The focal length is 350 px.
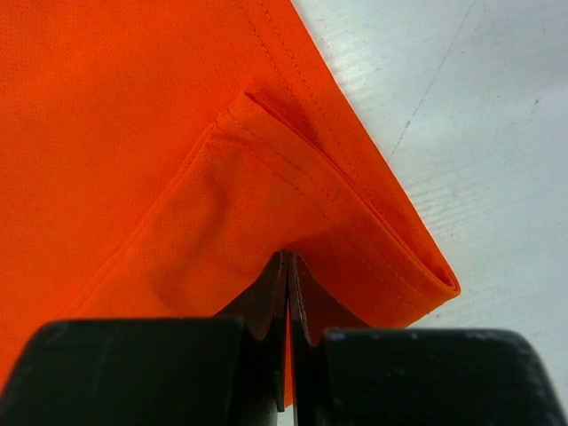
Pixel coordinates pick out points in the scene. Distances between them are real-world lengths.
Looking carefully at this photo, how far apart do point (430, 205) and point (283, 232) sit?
0.062 metres

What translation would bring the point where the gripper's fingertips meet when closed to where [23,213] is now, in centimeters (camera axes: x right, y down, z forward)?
(-11.5, -2.0, 0.1)

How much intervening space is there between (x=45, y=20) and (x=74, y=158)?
0.051 metres

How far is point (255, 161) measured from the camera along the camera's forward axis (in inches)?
5.43

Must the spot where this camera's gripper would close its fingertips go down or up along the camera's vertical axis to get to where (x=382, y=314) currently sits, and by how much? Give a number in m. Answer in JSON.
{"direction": "down", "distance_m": 0.024}

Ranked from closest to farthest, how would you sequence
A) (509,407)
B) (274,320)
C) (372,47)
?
1. (509,407)
2. (274,320)
3. (372,47)

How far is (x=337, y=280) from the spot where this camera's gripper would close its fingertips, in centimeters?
2.3

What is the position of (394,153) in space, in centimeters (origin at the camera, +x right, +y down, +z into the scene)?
(4.1, -2.6, 13.9)

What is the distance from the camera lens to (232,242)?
146mm

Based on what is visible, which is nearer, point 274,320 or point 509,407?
point 509,407

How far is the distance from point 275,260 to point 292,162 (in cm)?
3.8

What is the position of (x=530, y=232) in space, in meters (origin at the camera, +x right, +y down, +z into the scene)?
(0.100, 0.006, 0.144)

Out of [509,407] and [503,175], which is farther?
[503,175]

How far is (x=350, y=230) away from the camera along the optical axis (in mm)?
142

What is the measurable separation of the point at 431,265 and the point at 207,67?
120mm

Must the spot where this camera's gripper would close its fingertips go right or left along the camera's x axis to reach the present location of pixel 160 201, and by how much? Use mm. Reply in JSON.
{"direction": "left", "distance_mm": 53}

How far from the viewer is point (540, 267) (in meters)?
0.148

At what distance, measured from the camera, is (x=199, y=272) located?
0.492 feet

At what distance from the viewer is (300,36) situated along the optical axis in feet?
0.418

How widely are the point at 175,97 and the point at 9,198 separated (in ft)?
0.282

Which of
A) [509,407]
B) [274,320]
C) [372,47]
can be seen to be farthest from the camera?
[372,47]

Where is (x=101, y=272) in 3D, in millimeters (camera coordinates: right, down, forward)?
(-84, 24, 154)

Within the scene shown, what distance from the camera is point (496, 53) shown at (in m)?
0.129

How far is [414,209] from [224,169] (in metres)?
0.079

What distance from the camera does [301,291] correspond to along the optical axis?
0.321 ft

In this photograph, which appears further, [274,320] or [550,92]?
[550,92]

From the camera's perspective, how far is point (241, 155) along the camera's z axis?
13.7 centimetres
